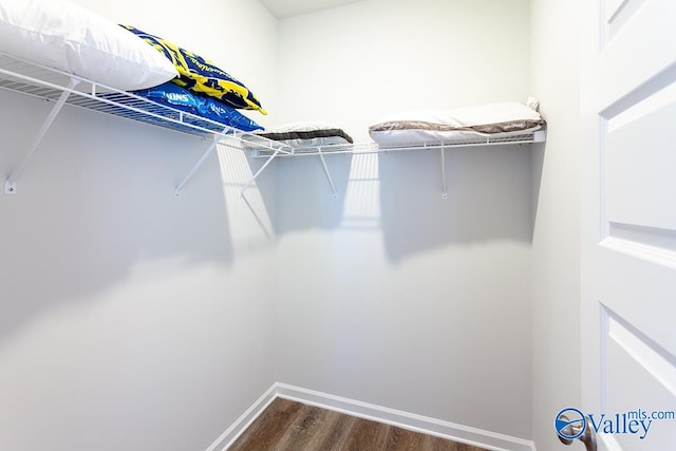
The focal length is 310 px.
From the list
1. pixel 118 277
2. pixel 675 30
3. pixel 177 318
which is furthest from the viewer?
pixel 177 318

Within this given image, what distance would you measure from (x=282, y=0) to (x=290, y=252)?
5.34 feet

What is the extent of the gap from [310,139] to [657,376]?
1.58m

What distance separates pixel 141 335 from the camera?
4.18ft

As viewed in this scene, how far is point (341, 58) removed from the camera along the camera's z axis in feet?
6.56

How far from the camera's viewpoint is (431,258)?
6.04 feet

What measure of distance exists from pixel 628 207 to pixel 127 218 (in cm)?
148

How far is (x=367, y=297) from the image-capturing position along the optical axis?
1.99 meters

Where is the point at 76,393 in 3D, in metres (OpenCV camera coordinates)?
(-0.89, 0.57, 1.06)

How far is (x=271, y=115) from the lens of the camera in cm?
215

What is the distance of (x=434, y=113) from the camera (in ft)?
4.86

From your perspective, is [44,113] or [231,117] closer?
[44,113]

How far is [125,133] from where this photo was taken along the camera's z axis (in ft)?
3.92

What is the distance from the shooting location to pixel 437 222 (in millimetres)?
1821

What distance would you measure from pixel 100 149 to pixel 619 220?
4.87 ft

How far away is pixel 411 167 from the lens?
6.10ft

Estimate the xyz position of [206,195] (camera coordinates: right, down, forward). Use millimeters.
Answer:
(-674, -152, 1588)

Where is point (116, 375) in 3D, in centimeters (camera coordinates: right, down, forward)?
(-84, 57, 118)

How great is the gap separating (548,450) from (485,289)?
28.8 inches

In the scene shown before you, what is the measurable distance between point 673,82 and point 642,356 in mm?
388

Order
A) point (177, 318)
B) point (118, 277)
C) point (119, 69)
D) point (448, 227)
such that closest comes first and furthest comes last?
point (119, 69)
point (118, 277)
point (177, 318)
point (448, 227)

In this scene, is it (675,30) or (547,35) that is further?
(547,35)
